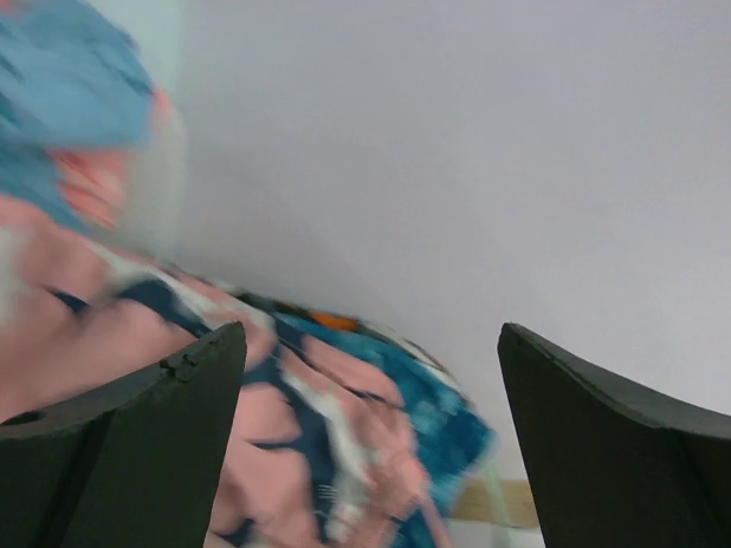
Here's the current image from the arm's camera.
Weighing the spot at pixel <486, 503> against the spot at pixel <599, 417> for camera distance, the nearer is the spot at pixel <599, 417>.
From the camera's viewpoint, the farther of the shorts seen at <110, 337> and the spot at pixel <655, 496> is the shorts seen at <110, 337>.
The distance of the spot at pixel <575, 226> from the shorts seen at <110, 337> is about 522 mm.
